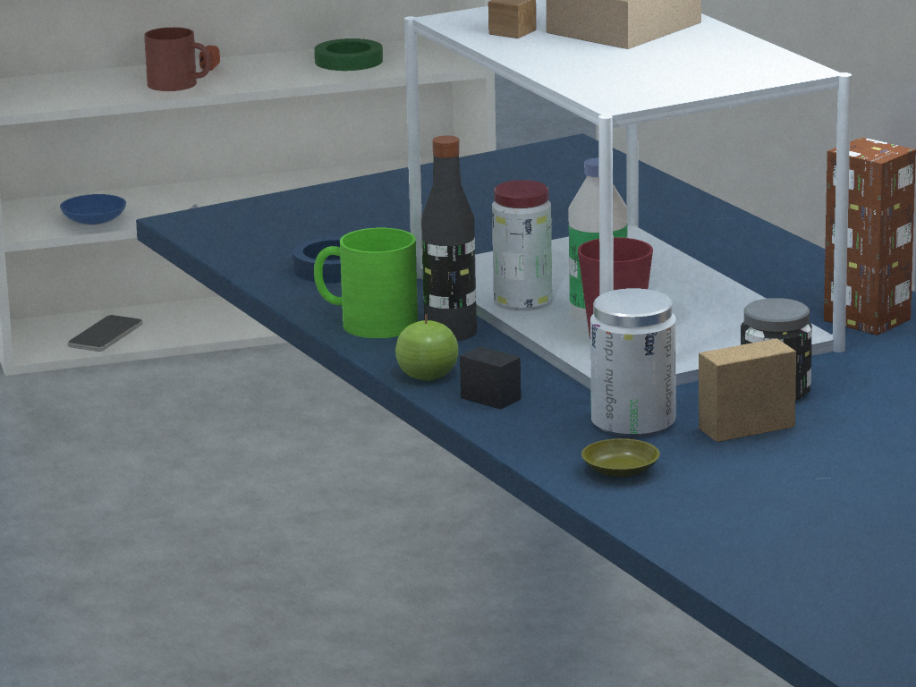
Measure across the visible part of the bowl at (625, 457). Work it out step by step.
Real span ≈ 7.7 cm
Edges: (582, 457), (657, 457)
Span in the image = 657 - 582 = 75 px
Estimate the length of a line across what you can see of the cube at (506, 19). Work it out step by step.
Real span ≈ 5.5 cm
Edges: (488, 19), (536, 19)
Span in the image = 536 - 488 = 48 px
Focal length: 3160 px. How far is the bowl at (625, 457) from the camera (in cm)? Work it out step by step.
Distance from the camera = focal length * real span / span in the image = 3160 * 7.7 / 75 = 324.4 cm
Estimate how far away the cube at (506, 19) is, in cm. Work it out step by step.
Distance from the camera = focal length * real span / span in the image = 3160 * 5.5 / 48 = 362.1 cm
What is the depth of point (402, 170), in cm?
419.5
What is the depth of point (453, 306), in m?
3.584
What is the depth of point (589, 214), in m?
3.566
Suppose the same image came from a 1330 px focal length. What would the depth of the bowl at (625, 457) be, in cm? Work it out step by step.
Distance from the camera = focal length * real span / span in the image = 1330 * 7.7 / 75 = 136.5 cm
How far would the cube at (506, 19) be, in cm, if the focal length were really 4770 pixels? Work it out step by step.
Distance from the camera = focal length * real span / span in the image = 4770 * 5.5 / 48 = 546.6 cm
